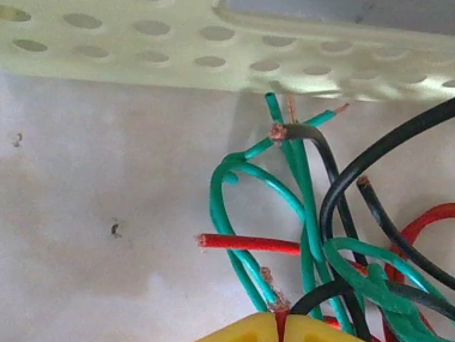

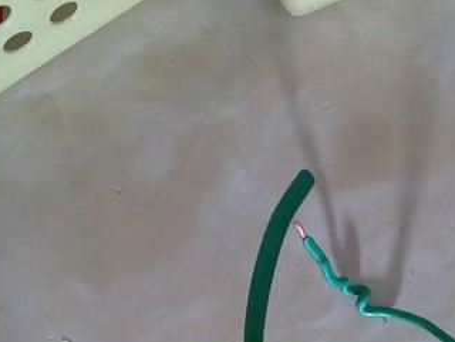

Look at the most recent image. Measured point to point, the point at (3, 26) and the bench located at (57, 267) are 6.8cm apart.
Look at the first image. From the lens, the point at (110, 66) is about 12.5cm away.
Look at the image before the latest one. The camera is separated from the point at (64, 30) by 10.5cm.
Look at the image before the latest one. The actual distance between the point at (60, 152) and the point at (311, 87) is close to 7.4cm.
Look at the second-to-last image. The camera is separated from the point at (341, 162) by 14.8cm.
